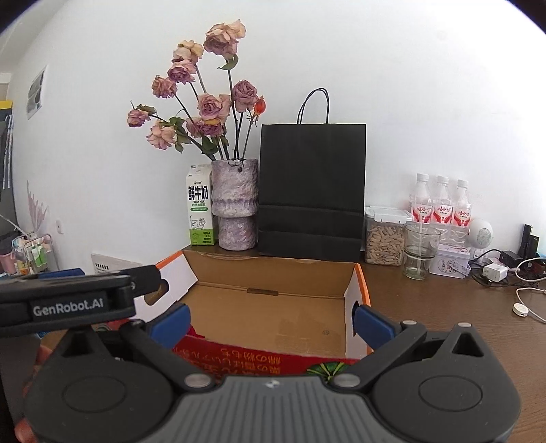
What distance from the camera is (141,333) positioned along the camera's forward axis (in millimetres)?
77

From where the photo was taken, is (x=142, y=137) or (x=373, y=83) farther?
(x=142, y=137)

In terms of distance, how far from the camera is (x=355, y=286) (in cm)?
37.5

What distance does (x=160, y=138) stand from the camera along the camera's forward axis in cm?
52.1

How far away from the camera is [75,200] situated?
1.029 meters

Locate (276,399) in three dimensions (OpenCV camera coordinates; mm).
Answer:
(1, 34, 49)

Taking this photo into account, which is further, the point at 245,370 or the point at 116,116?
the point at 116,116

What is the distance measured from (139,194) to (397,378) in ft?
3.325

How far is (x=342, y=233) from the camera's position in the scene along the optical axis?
57.4 cm

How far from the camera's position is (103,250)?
104.9 cm

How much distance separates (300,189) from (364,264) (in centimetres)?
23.3

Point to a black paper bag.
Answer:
(312,191)

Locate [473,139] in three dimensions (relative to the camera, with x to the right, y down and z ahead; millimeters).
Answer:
(544, -291, 485)

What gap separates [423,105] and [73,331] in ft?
2.485

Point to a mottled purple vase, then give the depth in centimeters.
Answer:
[235,204], 63.0 centimeters

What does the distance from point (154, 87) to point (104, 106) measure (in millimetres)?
575

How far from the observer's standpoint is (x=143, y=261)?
0.970 metres

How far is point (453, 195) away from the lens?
21.16 inches
